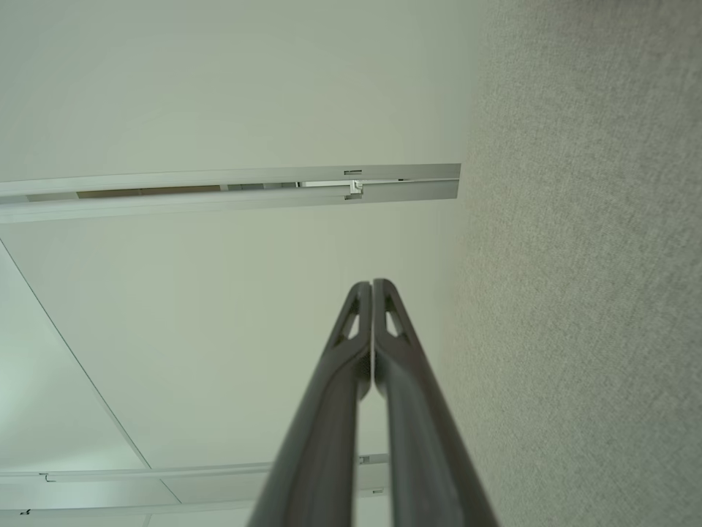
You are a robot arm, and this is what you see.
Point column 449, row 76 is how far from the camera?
623 mm.
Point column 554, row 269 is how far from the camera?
213 mm.
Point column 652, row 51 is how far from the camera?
140 mm.
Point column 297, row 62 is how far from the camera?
610 mm.
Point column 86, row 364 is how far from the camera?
970 mm.
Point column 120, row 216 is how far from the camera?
745 mm.
